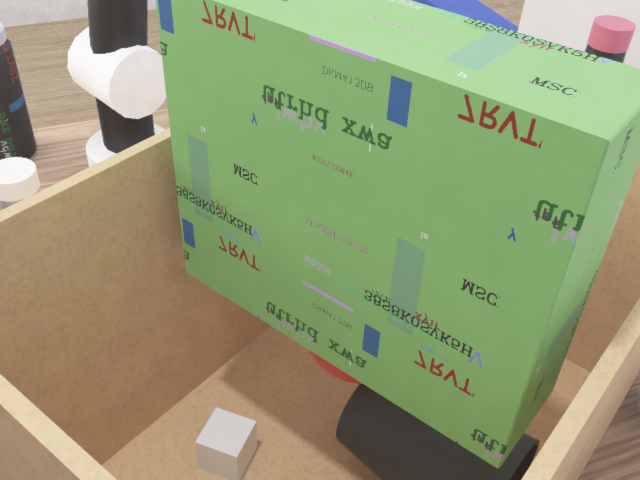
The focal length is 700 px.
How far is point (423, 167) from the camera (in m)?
0.263
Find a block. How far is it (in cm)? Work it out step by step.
Pixel: (226, 444)
Endpoints: (215, 474), (237, 415)
Apparent size = sqrt((237 - 215)**2 + (474 - 415)**2) = 63 px
Physical size ~ 4.1 cm
Distance from the camera = focal length * physical size / apparent size = 700 * 4.1 / 63 = 45.6 cm
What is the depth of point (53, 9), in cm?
295.6
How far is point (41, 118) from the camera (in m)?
2.360
